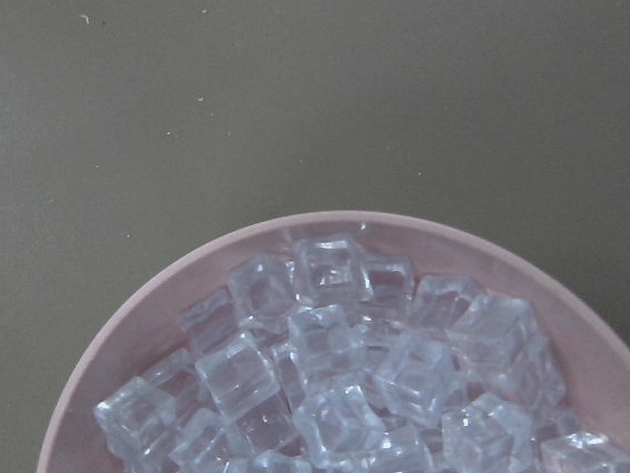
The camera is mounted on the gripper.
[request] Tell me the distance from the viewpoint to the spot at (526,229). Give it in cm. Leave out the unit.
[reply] 25.4
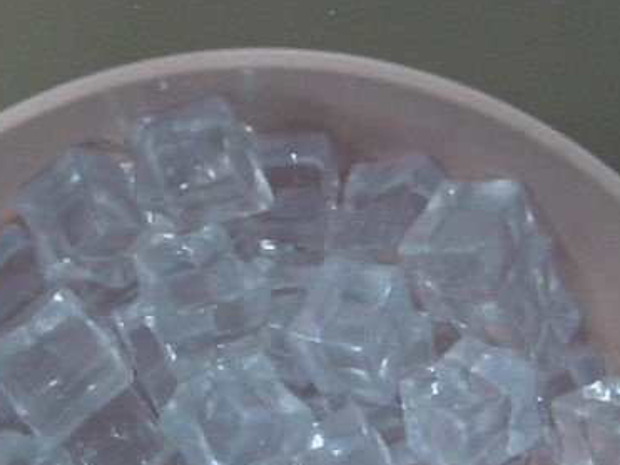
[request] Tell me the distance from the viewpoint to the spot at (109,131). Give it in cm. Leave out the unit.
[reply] 15.5
